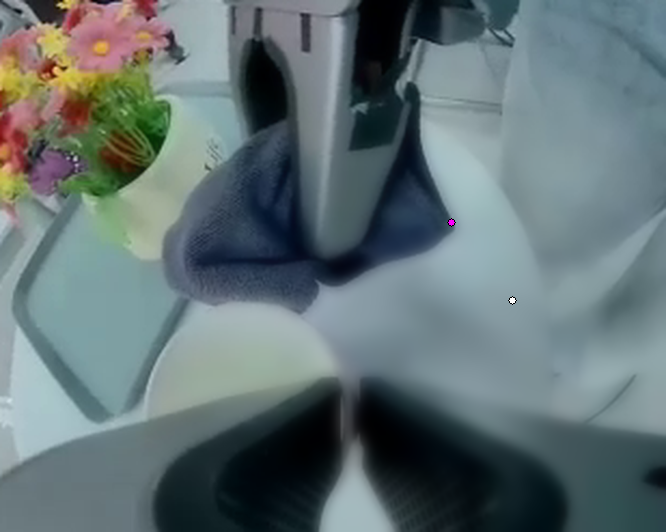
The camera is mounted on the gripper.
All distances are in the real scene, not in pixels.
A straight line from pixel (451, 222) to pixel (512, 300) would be 85 millimetres long.
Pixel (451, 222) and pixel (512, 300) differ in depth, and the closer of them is pixel (451, 222).
